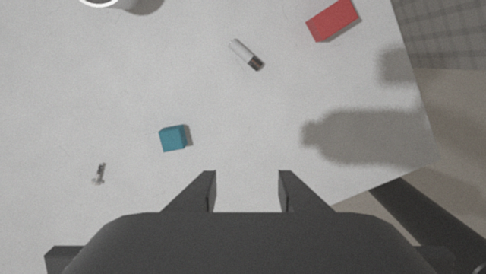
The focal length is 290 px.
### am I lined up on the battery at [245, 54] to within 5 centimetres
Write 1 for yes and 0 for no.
0

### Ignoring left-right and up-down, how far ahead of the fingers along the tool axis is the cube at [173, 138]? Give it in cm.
Approx. 22.9 centimetres.

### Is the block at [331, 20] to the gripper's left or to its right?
Right.

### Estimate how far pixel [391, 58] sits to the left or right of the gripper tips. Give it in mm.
Right 197 millimetres.

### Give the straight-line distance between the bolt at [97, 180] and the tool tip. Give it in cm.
Approx. 34.7 centimetres.

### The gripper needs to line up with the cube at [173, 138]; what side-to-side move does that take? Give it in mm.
Left 99 millimetres.

